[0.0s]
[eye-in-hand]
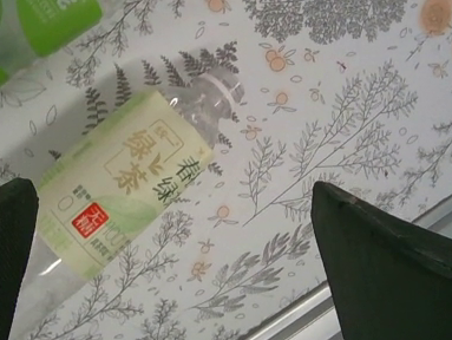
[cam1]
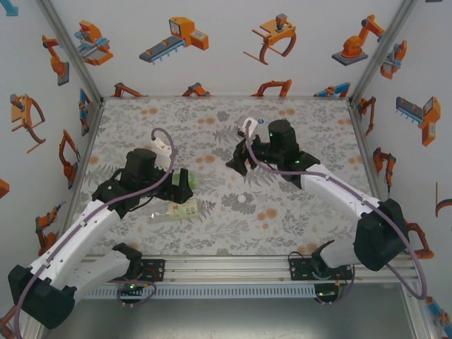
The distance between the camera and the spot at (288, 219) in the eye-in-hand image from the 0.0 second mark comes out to 13.6 inches.
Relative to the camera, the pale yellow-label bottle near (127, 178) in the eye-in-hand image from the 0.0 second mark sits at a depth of 9.4 inches.
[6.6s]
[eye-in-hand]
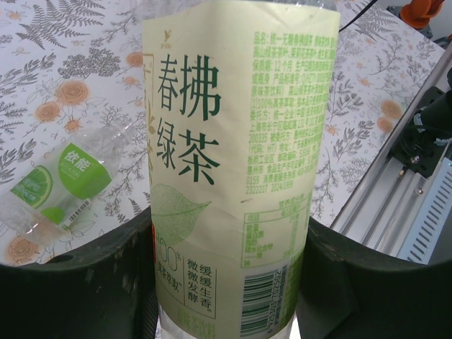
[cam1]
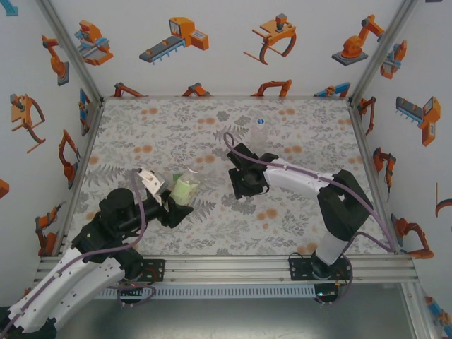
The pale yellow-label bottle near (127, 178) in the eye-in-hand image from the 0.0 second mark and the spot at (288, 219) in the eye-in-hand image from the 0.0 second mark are 5.7 inches apart.
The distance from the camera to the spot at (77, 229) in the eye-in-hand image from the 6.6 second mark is 12.3 inches.
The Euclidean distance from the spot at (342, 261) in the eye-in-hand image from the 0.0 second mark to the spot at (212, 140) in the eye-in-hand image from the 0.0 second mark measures 7.2 inches.
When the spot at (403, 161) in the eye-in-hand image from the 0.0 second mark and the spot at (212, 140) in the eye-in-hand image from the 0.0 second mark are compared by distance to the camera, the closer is the spot at (212, 140) in the eye-in-hand image from the 0.0 second mark.
